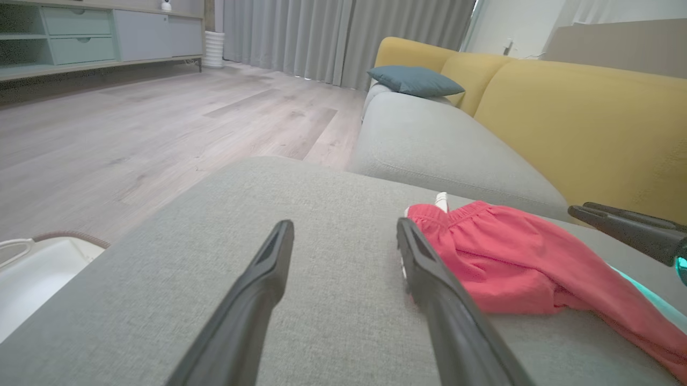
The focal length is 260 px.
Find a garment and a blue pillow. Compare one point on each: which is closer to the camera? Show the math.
Garment: pixel (510, 262), depth ~ 24.6 cm
Blue pillow: pixel (413, 80), depth ~ 157.2 cm
Depths: 24.6 < 157.2
Answer: garment
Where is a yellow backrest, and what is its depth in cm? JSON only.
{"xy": [569, 108], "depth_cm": 79.2}
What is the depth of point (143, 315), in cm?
19.6
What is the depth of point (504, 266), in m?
0.246
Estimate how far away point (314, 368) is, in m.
0.185
